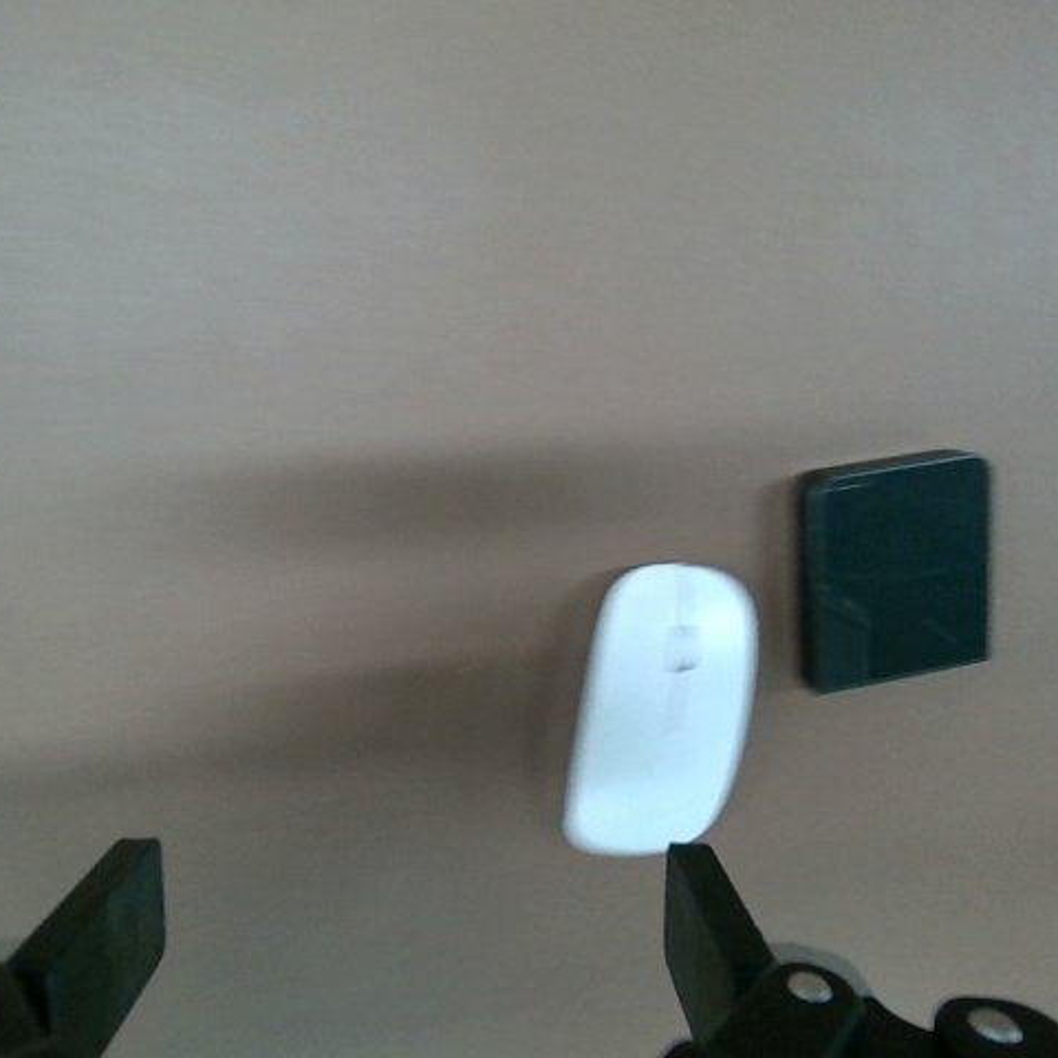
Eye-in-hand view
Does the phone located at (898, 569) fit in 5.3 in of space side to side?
Yes
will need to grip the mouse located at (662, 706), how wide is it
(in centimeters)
6.7 cm
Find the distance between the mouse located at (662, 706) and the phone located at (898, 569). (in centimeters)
10.4 cm
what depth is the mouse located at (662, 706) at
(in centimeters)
31.7 cm
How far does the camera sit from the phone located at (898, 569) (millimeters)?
321 mm
